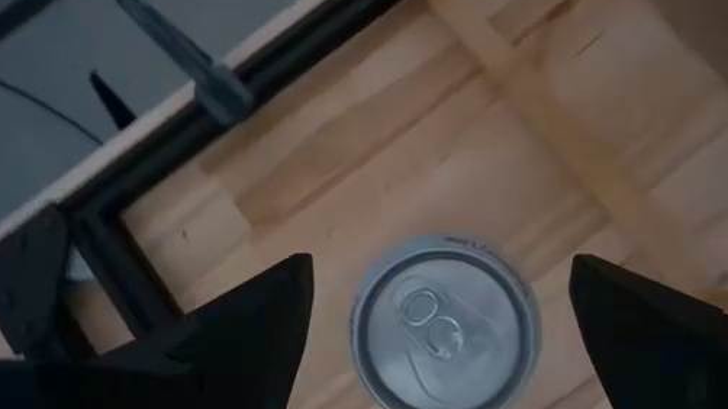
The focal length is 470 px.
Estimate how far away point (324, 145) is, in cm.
26.9
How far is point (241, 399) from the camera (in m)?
0.070
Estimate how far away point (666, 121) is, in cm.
25.9
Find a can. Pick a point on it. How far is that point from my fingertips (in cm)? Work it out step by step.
Where the fingertips would meet: at (451, 280), depth ≈ 11.0 cm
Can: at (444, 316), depth ≈ 13.2 cm
Ahead = object depth − fingertip depth = 13.2 − 11.0 = 2.2 cm
Right of the fingertips ≈ 0.0 cm
Down from the fingertips ≈ 1.4 cm
Total distance = √(ahead² + right² + down²) = √(2.2² + 0.0² + 1.4²) = 2.6 cm
